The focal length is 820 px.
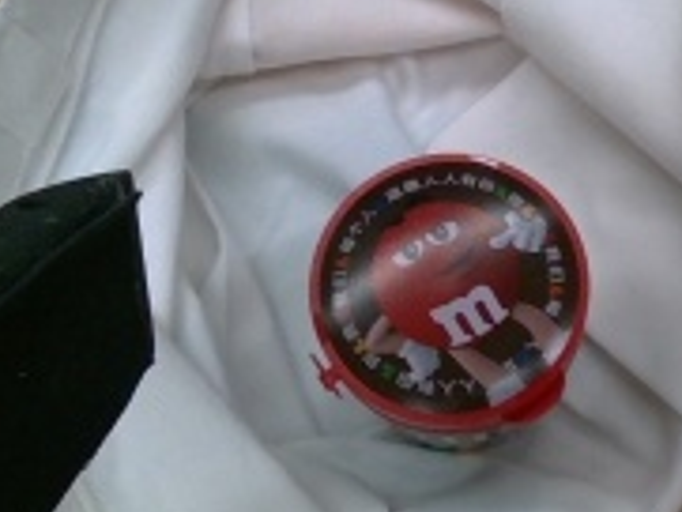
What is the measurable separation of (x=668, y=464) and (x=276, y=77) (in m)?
0.185

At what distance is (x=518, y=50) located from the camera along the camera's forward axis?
28.4 centimetres

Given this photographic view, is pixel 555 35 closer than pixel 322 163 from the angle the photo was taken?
Yes

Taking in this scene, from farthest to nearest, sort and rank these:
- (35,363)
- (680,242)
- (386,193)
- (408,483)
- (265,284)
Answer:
(265,284) > (680,242) > (408,483) > (386,193) > (35,363)

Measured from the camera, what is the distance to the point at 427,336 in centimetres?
18.2

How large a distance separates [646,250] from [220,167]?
14.8 cm

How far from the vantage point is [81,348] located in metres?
0.087

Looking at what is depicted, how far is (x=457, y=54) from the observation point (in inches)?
11.46

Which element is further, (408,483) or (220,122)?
(220,122)

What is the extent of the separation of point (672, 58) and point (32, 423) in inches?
8.45

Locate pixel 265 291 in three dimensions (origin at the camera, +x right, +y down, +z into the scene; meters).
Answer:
(-0.024, 0.011, 0.282)

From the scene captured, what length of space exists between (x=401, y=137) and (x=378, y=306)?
0.367 ft

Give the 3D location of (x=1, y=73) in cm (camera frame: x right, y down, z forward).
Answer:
(-8.6, -4.8, 22.7)

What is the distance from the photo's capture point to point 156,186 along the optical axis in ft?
0.827

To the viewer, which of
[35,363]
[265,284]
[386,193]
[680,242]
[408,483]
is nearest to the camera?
[35,363]

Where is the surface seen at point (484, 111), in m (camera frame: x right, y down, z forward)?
(0.051, -0.051, 0.283)

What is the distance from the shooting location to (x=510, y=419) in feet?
0.589

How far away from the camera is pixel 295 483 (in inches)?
8.02

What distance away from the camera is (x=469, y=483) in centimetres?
22.0

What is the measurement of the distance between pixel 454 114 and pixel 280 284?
0.084m

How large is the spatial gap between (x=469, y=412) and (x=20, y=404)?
0.382ft

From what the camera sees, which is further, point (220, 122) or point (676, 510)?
point (220, 122)

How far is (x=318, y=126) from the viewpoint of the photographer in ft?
0.948
